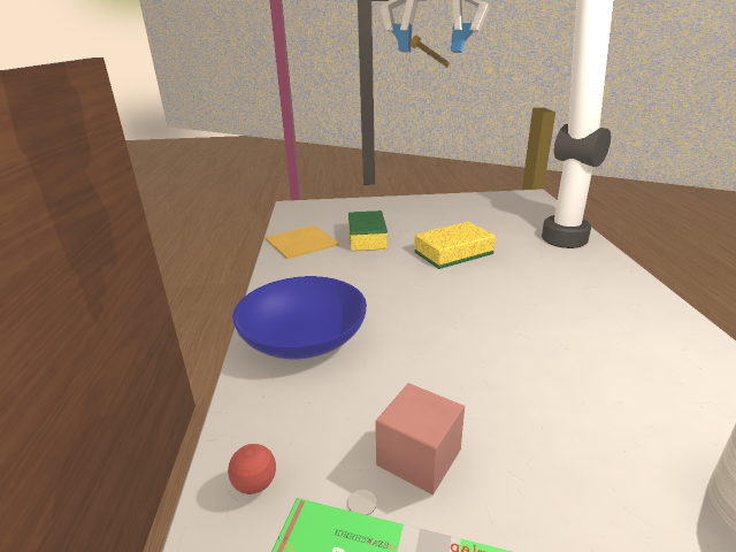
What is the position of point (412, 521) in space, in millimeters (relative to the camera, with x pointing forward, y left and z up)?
(376, -35, -196)

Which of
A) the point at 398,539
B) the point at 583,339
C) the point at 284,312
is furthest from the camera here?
the point at 284,312

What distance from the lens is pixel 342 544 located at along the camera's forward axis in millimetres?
275

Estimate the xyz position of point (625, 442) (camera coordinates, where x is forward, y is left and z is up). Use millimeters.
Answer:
(440, -240, -155)

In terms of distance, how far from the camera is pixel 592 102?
703 millimetres

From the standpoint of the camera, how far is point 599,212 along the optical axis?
261.0 centimetres

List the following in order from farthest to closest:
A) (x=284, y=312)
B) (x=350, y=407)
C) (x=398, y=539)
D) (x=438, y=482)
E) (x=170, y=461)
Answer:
(x=170, y=461)
(x=284, y=312)
(x=350, y=407)
(x=438, y=482)
(x=398, y=539)

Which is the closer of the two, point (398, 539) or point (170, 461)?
point (398, 539)

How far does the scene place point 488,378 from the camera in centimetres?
52.3

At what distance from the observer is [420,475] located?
0.394 meters

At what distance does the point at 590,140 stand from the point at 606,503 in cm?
54.2

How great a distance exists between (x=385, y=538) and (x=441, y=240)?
54.6cm

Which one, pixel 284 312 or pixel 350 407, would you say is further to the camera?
pixel 284 312

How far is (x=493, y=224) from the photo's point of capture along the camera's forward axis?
3.001 ft

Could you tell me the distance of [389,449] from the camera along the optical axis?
1.321ft

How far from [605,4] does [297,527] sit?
71.2 centimetres

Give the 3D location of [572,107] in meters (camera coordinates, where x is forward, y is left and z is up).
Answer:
(0.724, -0.313, 0.258)

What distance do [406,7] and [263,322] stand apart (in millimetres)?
396

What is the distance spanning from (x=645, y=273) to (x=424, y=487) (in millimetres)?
537

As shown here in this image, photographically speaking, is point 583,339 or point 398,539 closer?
point 398,539

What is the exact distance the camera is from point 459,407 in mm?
407

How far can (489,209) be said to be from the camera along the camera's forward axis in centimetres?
98.7

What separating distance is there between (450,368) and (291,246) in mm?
407
